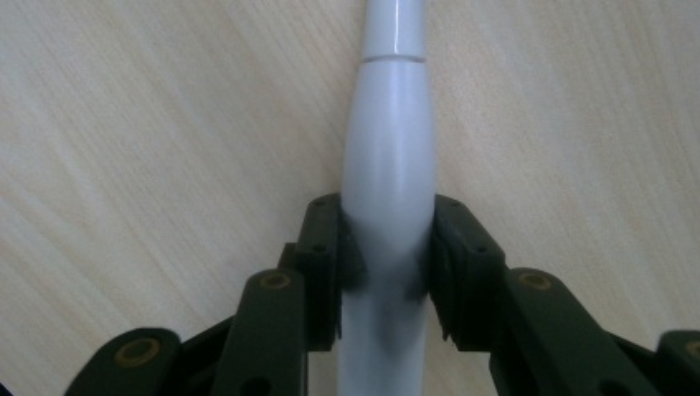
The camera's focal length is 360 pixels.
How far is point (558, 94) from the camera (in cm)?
10.2
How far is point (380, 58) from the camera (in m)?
0.078
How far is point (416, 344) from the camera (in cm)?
8.7
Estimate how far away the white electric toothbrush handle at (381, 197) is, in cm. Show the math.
Real size ~ 2.1 cm
Edge pixels: (342, 197), (433, 199)
Apparent size = sqrt((433 - 342)**2 + (199 - 197)**2) = 91 px
Distance from the camera = focal length * real size / apparent size = 360 * 2.1 / 91 = 8.3 cm
